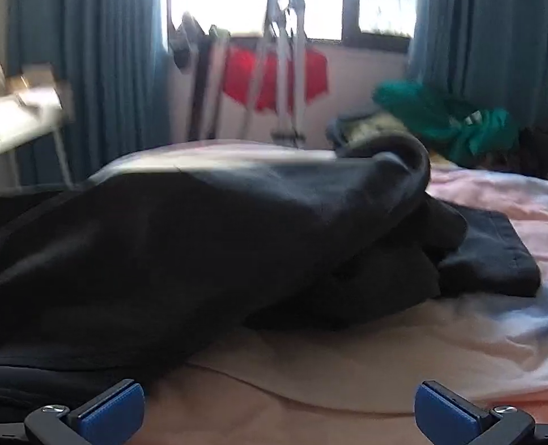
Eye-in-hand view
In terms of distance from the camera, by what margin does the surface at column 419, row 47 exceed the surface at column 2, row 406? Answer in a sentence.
Taking the surface at column 2, row 406 as the reference, the surface at column 419, row 47 is farther away by 1.47 metres.
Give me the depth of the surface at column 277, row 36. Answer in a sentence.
The camera sees the surface at column 277, row 36 at a depth of 1.35 metres.
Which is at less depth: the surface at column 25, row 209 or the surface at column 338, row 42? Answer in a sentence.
When the surface at column 25, row 209 and the surface at column 338, row 42 are compared by distance to the camera, the closer is the surface at column 25, row 209.
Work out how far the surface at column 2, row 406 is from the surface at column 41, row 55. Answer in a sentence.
The surface at column 41, row 55 lies at a distance from the surface at column 2, row 406 of about 2.02 metres.
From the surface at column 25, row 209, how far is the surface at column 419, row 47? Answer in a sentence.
The 3D distance between the surface at column 25, row 209 and the surface at column 419, row 47 comes to 1.74 metres.
